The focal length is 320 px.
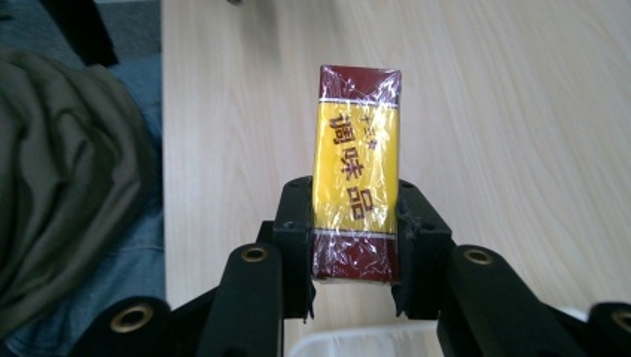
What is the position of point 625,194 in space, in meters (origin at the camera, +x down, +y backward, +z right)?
(0.015, -0.309, 0.299)

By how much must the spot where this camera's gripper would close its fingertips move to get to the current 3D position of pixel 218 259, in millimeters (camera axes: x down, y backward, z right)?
(64, -169, -93)

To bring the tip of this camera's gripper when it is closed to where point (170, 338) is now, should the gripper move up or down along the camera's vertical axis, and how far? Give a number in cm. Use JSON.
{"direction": "down", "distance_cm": 2.1}

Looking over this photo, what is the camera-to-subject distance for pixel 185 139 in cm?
31.5

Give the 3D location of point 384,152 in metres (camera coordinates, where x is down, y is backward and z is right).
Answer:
(-0.007, -0.090, 0.019)

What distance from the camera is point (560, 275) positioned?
284mm

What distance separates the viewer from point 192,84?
1.094 ft

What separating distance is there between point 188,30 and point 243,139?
0.480 ft

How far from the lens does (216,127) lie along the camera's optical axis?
32.0cm

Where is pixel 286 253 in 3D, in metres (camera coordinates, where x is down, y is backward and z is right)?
(0.017, -0.074, -0.007)

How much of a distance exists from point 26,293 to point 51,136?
0.161 meters

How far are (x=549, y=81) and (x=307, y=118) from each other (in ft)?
0.868

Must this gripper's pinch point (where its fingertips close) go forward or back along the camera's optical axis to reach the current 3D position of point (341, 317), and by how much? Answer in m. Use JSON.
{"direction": "forward", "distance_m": 0.157}

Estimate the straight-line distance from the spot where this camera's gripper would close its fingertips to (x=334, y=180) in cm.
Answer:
2.5

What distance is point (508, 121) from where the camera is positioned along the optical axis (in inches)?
12.97

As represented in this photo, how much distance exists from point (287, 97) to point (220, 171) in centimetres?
10.2

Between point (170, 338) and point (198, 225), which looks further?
point (198, 225)

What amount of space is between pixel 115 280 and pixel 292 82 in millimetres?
285

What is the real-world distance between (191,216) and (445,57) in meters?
0.310

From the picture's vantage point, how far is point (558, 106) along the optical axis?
1.103ft

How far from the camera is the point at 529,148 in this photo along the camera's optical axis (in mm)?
321

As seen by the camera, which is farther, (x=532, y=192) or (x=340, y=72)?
(x=532, y=192)

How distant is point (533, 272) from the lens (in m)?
0.285

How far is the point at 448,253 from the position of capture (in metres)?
0.072

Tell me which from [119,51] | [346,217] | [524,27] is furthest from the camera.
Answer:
[119,51]

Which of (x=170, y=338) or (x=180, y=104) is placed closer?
(x=170, y=338)

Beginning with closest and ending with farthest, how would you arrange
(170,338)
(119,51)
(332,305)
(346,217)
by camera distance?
1. (170,338)
2. (346,217)
3. (332,305)
4. (119,51)
